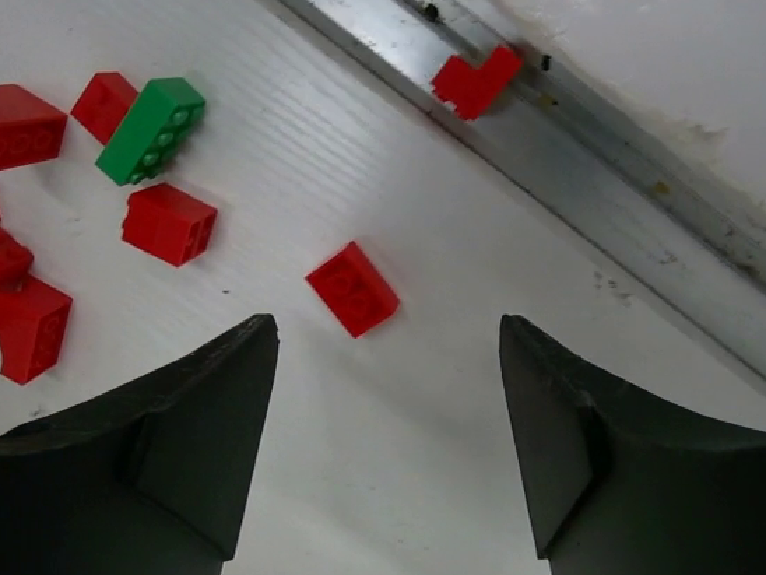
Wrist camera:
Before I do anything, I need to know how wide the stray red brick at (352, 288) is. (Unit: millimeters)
I'd put it at 24 mm.

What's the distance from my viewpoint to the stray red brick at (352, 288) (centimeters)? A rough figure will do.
Around 16 cm.

